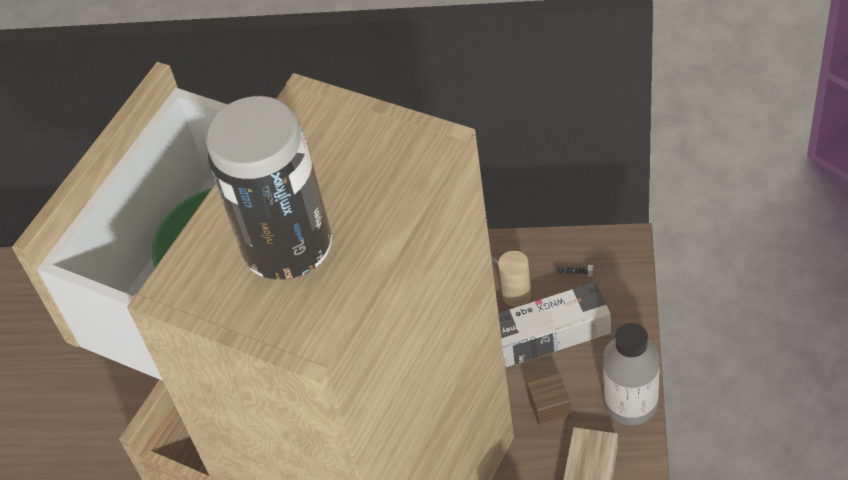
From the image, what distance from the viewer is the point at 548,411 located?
4.650 feet

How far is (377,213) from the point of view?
1.039 metres

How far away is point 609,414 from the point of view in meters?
1.435

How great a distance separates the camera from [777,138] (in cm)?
266.9

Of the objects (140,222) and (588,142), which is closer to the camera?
(140,222)

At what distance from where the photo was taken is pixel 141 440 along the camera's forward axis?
132.7 cm

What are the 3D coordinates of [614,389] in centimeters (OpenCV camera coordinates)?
(18.0, 14.1, 138.5)

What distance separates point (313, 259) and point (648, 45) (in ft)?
2.428

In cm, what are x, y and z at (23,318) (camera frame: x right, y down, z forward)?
(-43.4, 8.5, 158.6)

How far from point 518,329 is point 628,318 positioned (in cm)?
12.1

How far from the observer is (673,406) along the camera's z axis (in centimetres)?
236.6

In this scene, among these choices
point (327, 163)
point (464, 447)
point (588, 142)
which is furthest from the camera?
point (588, 142)

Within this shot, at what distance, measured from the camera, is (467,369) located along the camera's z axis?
4.032ft

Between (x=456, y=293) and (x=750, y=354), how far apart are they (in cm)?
137.3

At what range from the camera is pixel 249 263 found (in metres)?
1.007

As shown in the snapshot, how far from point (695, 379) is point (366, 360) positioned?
1468 millimetres
